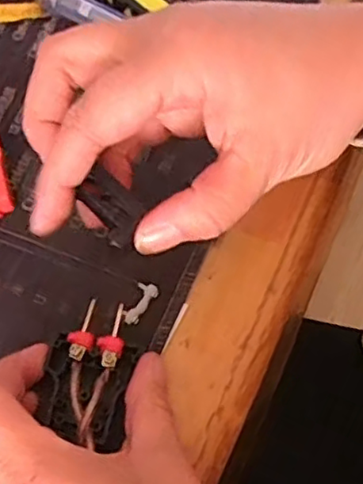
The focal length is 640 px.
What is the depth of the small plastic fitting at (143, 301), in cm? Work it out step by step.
Edges: (151, 283), (130, 325)
True span: about 2.1 cm
Apparent span = sqrt((151 - 130)^2 + (325 - 283)^2) = 47 px
Distance = focal length * true span / apparent span = 640 * 2.1 / 47 = 28.6 cm
